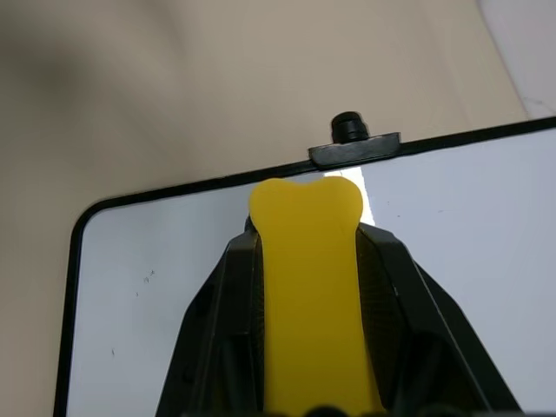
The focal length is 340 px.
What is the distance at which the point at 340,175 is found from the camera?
0.376ft

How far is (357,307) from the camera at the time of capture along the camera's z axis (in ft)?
0.279

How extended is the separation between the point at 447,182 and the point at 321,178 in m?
0.041

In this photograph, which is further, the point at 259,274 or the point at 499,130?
the point at 499,130

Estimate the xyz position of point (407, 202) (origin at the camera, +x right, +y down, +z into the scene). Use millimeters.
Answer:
(43, -2, 110)

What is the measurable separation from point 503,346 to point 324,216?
0.060 metres

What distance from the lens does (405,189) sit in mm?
112

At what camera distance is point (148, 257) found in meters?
0.117

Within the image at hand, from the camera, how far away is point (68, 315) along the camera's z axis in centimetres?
11.6

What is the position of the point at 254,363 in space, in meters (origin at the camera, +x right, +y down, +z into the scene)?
(-0.004, 0.029, 0.064)

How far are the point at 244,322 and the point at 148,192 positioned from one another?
3.06 inches

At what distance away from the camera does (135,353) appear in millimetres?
108

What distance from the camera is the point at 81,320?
11.5 cm

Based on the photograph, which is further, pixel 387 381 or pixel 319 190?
pixel 319 190

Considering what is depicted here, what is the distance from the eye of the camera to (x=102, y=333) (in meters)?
0.112

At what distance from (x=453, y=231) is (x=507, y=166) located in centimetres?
2.9

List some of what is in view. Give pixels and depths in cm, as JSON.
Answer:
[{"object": "knob", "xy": [349, 128], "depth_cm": 11.2}, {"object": "yellow block", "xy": [309, 295], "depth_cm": 8.6}]

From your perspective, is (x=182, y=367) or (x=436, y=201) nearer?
(x=182, y=367)
